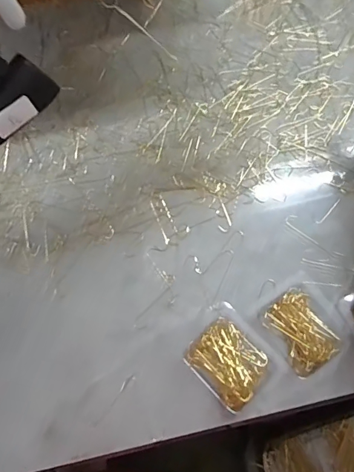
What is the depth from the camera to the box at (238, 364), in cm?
40.0
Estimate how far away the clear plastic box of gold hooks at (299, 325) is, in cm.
40.8
